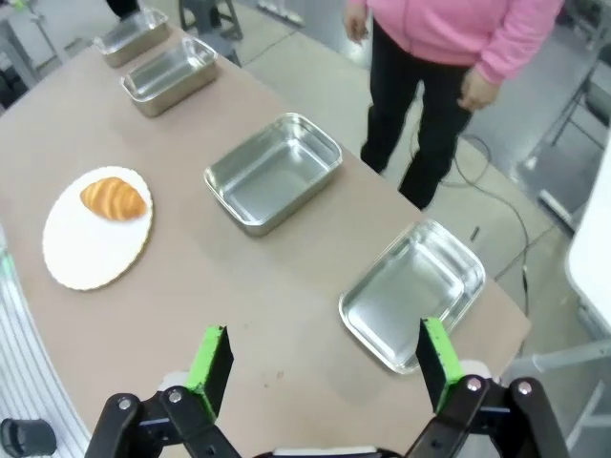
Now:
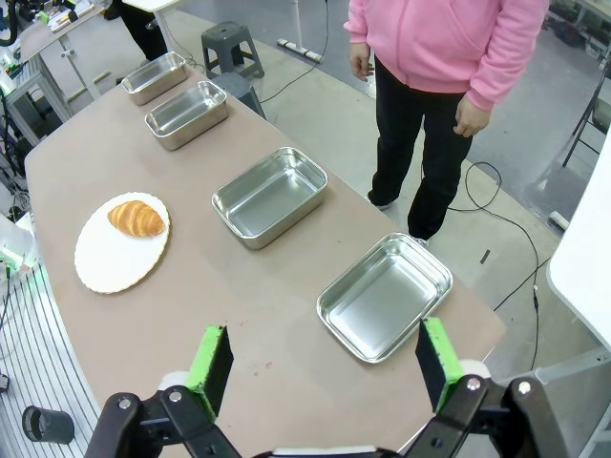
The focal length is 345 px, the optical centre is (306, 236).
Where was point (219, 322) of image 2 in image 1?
[218, 322]
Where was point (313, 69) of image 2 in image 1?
[295, 32]
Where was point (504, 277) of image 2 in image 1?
[493, 254]
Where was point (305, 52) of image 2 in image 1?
[287, 16]
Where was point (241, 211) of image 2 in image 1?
[237, 189]
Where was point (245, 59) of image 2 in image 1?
[223, 21]
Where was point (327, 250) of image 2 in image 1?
[342, 237]
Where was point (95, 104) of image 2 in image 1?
[65, 67]
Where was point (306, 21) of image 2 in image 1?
out of view
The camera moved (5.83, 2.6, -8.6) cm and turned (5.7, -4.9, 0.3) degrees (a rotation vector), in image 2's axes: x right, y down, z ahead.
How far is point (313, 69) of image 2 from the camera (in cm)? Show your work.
Same point in image 1: (295, 32)
Lens distortion: too large to triangulate
Depth ~ 234.7 cm
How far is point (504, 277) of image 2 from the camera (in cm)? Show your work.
Same point in image 1: (493, 254)
Lens distortion: too large to triangulate
Depth ~ 141.8 cm
